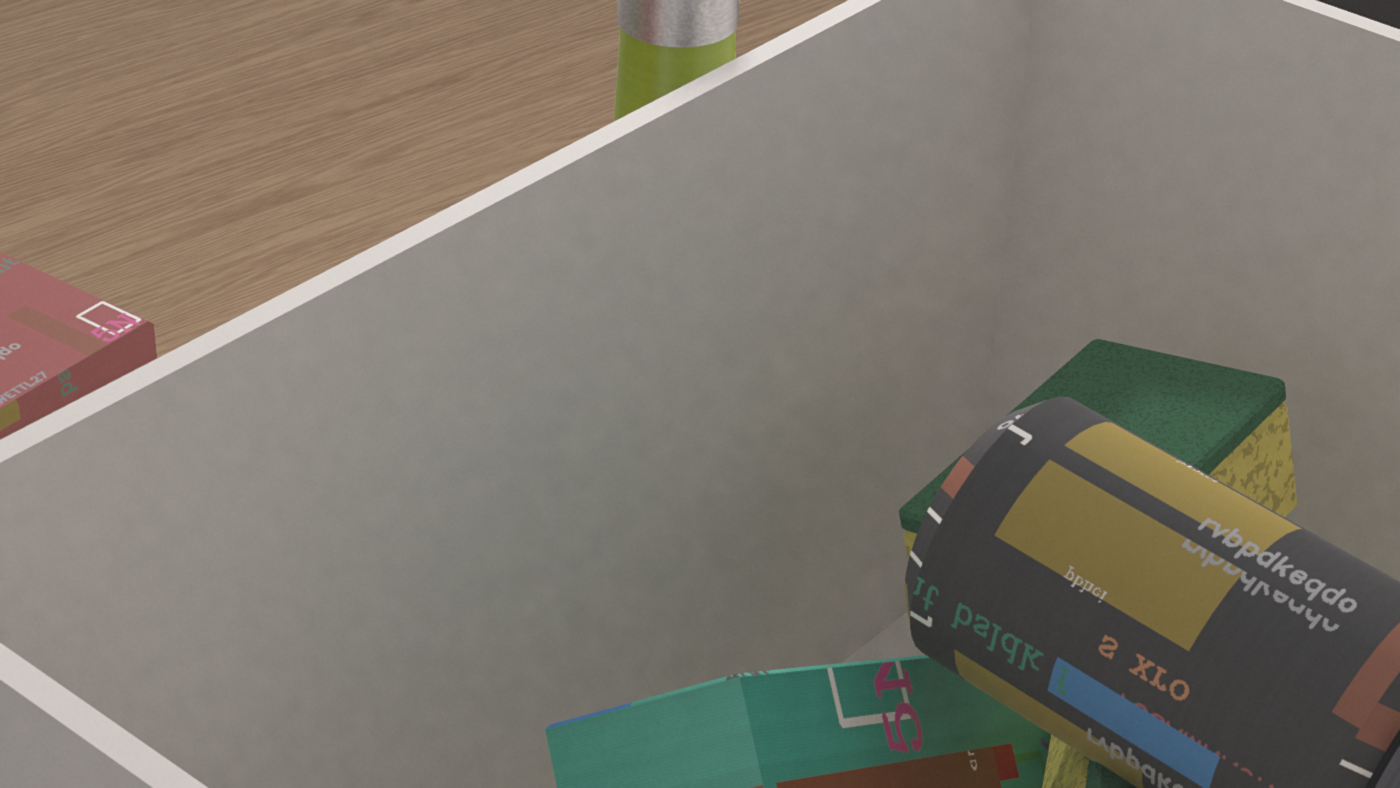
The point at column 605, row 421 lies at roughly 63.3 cm from the camera.
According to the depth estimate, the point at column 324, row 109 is 302.5 cm from the camera.
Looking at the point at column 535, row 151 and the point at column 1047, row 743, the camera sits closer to the point at column 1047, row 743.
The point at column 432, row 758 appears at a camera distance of 63.2 cm.
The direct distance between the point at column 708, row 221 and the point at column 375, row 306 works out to 11.1 cm.
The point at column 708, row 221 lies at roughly 63.3 cm from the camera.
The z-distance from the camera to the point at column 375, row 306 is 54.9 cm.
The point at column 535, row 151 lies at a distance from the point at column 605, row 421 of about 234.9 cm.
